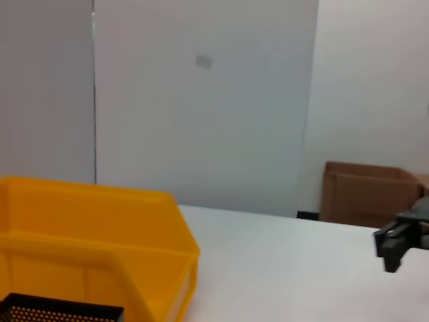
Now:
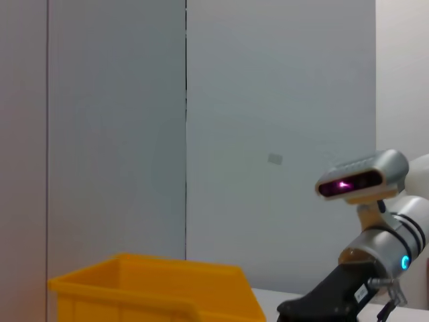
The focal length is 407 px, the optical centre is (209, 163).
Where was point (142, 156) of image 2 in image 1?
[35, 45]
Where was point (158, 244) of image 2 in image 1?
[62, 158]
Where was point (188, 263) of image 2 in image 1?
[104, 188]
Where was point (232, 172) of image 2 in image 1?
[153, 73]
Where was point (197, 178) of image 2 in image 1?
[109, 78]
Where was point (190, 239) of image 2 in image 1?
[101, 152]
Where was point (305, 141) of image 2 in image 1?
[239, 40]
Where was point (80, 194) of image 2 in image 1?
out of view
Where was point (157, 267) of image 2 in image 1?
[61, 193]
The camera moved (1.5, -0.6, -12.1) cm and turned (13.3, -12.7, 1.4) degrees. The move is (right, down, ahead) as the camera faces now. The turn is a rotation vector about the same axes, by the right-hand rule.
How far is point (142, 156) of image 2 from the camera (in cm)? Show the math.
In image 1: (35, 45)
Lens distortion: small
With the camera's turn undone = (35, 45) rotated by (-13.3, 12.7, -1.4) degrees = (137, 150)
Parallax in y = 150 - 156 = -6 px, too small to triangulate
Depth ≈ 74.8 cm
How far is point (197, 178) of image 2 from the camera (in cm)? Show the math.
In image 1: (109, 78)
Lens distortion: small
With the camera's turn undone = (109, 78) rotated by (-13.3, 12.7, -1.4) degrees = (202, 176)
Parallax in x = 202 - 197 = 5 px, too small to triangulate
Depth ≈ 92.0 cm
